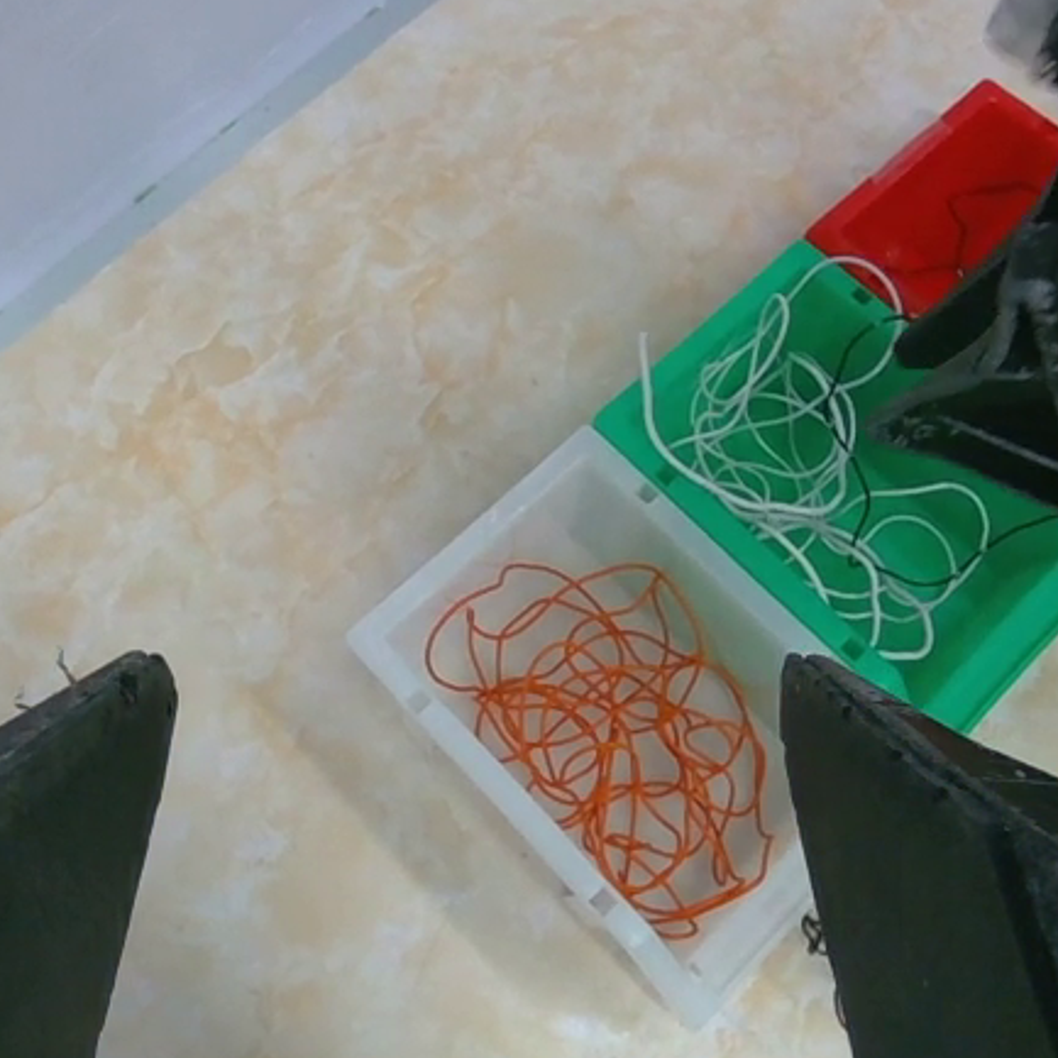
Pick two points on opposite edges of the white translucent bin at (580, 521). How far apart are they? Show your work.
Actual size ≈ 11.9 cm
Edge pixels: (520, 832), (780, 606)
Apparent size = sqrt((780 - 520)^2 + (832 - 606)^2) = 344 px
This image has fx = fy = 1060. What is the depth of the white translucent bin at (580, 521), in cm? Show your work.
Depth = focal length * actual size / apparent size = 1060 * 11.9 / 344 = 36.7 cm
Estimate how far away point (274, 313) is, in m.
0.50
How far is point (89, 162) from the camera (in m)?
0.52
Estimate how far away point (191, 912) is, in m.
0.41
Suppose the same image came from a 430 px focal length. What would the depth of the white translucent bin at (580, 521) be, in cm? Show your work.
Depth = focal length * actual size / apparent size = 430 * 11.9 / 344 = 14.9 cm
